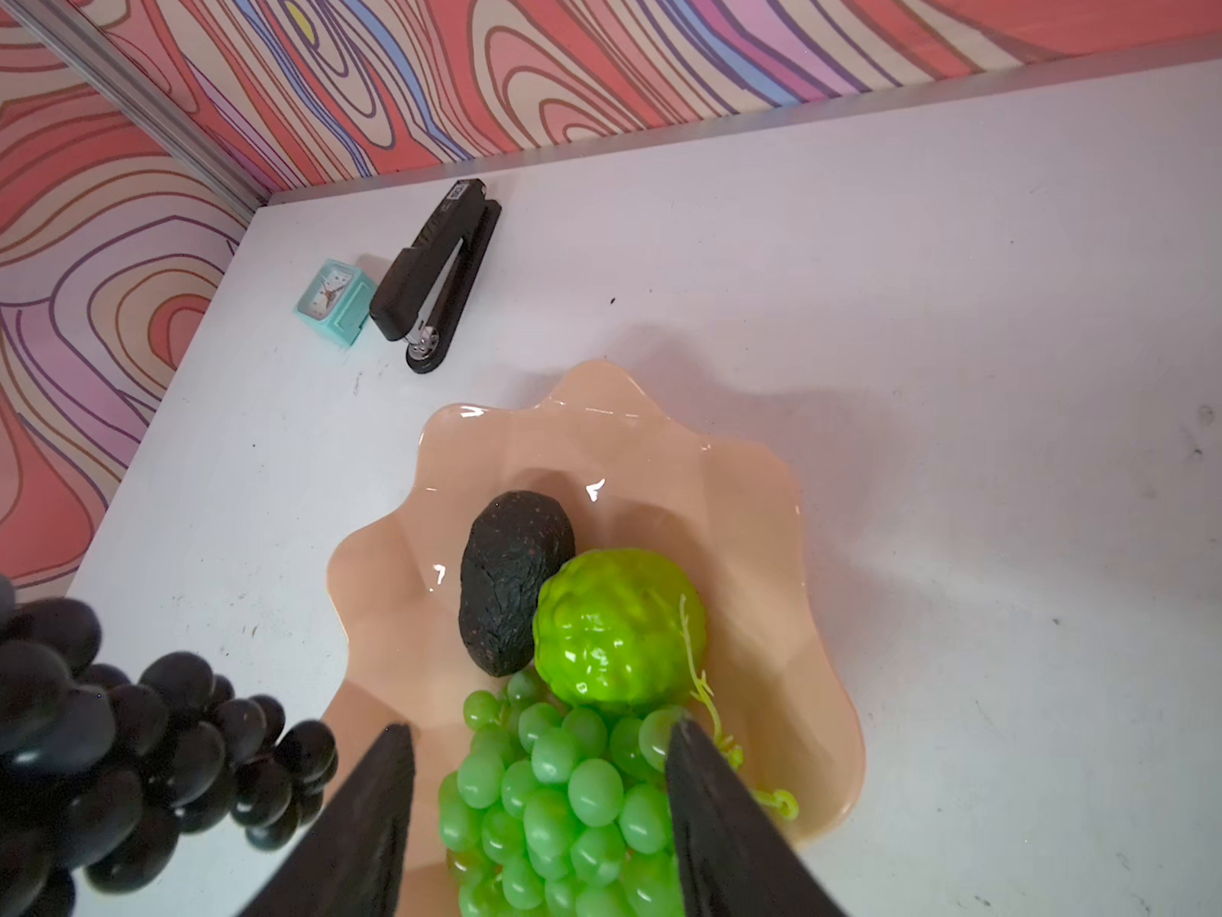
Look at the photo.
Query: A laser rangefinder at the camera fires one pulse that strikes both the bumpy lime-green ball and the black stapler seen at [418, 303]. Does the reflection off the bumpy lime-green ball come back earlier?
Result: yes
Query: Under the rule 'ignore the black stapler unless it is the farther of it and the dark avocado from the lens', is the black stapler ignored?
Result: no
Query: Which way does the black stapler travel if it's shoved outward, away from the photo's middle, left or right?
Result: left
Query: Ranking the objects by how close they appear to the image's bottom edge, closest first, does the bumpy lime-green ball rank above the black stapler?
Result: yes
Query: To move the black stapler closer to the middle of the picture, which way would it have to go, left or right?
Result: right
